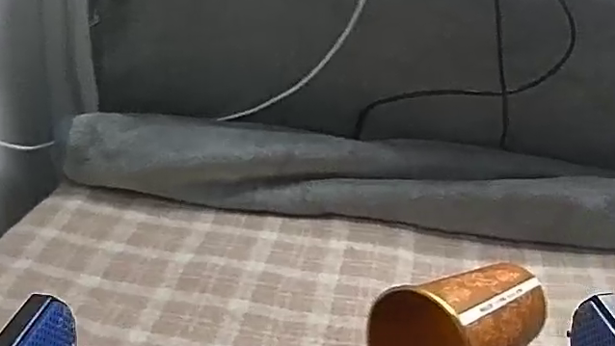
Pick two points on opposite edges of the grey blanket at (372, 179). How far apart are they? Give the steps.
Real size ≈ 5.7 cm
Opposite edges: (368, 218), (377, 142)
Size in the image = sqrt((377 - 368)^2 + (218 - 142)^2) = 77 px
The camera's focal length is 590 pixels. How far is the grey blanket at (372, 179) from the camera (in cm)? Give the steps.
Distance from the camera = focal length * real size / size in the image = 590 * 5.7 / 77 = 43.7 cm
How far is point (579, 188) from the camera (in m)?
0.419
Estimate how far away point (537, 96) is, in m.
0.432
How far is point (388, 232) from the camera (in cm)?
42.6
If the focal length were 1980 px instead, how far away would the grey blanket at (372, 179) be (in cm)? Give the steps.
Distance from the camera = focal length * real size / size in the image = 1980 * 5.7 / 77 = 146.6 cm
